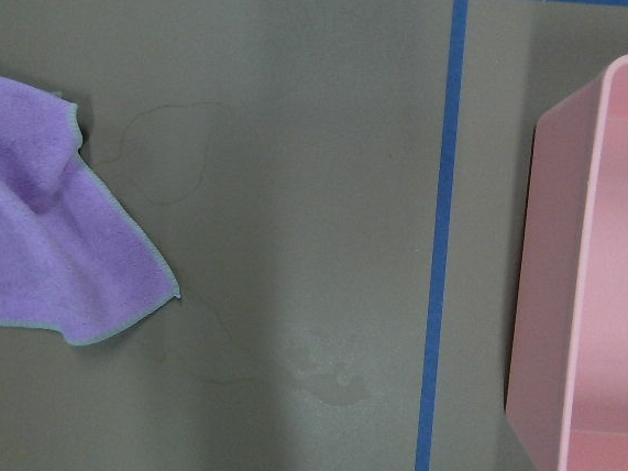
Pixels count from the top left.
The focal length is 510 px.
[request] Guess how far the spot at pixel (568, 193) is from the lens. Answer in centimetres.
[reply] 27.8 cm.
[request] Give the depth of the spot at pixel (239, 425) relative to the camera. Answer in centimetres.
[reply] 36.7 cm.
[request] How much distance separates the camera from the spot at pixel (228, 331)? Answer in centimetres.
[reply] 36.3 cm.
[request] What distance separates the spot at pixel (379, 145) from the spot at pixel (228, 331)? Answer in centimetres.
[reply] 17.0 cm.
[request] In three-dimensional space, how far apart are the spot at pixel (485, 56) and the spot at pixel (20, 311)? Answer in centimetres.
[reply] 37.1 cm.
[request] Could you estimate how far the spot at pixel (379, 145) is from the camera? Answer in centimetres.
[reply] 35.4 cm.
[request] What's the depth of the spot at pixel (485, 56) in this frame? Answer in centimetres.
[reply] 35.0 cm.
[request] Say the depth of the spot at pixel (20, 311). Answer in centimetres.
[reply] 35.9 cm.
